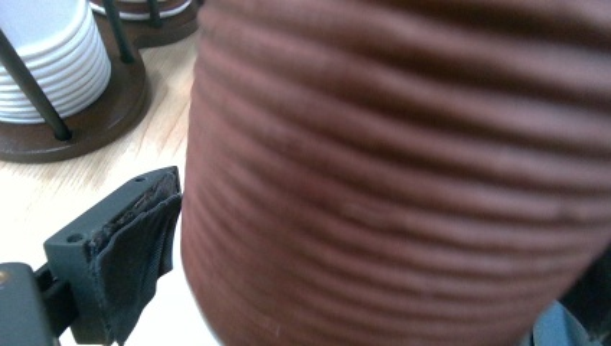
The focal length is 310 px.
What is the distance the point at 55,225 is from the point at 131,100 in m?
0.08

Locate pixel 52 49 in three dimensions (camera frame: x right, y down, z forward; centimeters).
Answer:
(-11.6, -5.7, 14.2)

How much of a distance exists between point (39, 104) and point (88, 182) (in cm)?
4.7

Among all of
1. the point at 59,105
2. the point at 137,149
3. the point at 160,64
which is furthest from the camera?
the point at 160,64

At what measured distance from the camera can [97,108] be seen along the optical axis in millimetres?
180

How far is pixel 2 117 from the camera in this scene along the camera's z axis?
15.9cm

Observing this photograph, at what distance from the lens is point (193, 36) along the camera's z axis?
23.9 cm

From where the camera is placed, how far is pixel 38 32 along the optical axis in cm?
13.5

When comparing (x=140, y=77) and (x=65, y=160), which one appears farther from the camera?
(x=140, y=77)

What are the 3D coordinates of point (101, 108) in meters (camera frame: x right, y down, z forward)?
(-0.119, -0.038, 0.181)

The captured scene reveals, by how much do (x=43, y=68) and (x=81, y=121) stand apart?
36 mm

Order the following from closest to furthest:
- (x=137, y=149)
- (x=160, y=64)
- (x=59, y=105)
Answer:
(x=59, y=105)
(x=137, y=149)
(x=160, y=64)

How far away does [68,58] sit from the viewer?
151 mm

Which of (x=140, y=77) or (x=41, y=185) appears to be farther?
(x=140, y=77)

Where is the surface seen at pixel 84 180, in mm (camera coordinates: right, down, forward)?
(-122, 4, 171)

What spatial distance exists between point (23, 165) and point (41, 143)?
1.7cm

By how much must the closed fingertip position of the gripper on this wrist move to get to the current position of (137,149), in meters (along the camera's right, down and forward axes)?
(-0.111, -0.016, 0.076)

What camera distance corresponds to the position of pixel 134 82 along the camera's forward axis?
0.20 metres

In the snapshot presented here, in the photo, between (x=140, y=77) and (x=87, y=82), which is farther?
(x=140, y=77)

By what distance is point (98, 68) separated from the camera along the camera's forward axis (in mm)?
174

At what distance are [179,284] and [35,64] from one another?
12.2 cm

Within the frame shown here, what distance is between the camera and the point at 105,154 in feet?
0.59

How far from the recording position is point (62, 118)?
17.1cm

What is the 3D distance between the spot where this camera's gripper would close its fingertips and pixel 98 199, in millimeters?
135
